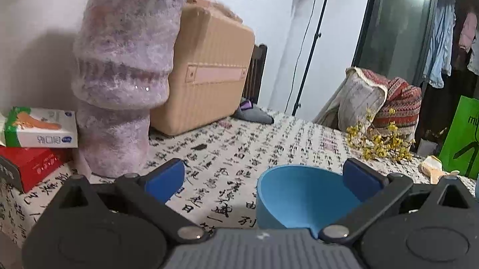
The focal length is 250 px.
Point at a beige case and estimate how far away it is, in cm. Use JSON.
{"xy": [213, 48], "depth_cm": 45.1}
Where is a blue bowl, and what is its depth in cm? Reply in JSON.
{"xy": [295, 196], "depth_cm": 29.2}
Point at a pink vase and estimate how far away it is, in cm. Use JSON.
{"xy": [125, 42], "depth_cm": 22.2}
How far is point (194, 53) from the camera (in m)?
0.39
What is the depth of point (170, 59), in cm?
28.2
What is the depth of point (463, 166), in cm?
65.9
